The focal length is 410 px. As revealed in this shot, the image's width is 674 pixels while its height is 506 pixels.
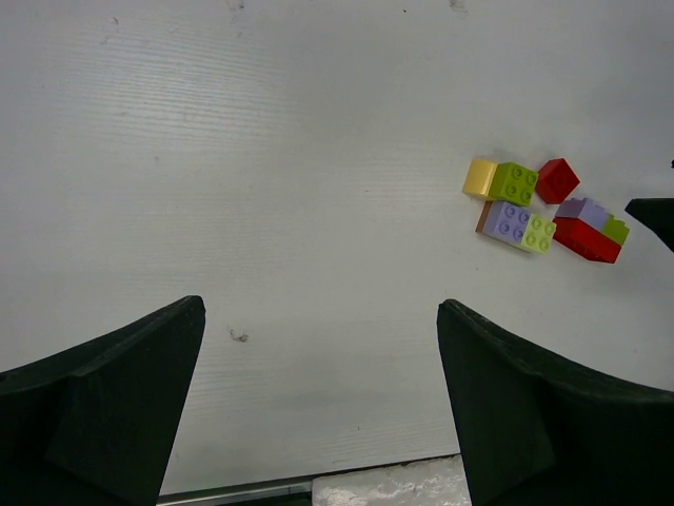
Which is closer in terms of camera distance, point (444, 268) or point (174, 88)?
point (174, 88)

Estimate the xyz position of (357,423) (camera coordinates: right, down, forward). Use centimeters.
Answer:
(2.3, 15.6, 39.1)

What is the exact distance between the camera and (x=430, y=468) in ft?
1.366

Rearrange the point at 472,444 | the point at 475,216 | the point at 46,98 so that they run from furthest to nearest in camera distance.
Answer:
the point at 475,216, the point at 46,98, the point at 472,444

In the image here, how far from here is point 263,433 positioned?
370 millimetres

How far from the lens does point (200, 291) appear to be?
344 mm

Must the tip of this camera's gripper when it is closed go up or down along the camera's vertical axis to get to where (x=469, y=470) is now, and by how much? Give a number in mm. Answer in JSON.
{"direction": "down", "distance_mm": 42}

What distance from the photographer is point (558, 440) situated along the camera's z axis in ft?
0.227

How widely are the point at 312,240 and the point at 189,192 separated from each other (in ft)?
0.359

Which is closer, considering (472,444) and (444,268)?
(472,444)

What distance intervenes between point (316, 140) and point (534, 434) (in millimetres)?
311

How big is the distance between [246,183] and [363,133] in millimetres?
111

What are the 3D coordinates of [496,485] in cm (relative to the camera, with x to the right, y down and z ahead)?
(3.8, 5.3, 9.5)

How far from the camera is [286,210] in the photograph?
35.3cm

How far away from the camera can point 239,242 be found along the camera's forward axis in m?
0.347

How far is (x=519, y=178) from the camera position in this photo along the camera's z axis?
0.361 m

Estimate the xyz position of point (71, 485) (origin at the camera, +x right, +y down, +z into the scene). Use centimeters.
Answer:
(-4.9, 4.3, 7.7)

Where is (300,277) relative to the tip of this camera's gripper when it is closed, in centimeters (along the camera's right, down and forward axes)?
(-2.3, -0.1, 21.3)

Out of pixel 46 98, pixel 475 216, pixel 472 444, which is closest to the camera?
pixel 472 444

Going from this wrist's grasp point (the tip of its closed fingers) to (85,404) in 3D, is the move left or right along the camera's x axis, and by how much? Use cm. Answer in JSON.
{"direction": "left", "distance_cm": 4.3}

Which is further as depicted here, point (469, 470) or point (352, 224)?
point (352, 224)

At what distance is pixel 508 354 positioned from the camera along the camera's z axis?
92 millimetres

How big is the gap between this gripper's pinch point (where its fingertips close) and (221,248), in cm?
21.5

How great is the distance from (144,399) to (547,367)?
95 mm

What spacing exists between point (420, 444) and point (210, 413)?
20.9 centimetres

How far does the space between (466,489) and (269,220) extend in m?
0.346

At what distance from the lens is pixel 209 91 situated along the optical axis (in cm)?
32.8
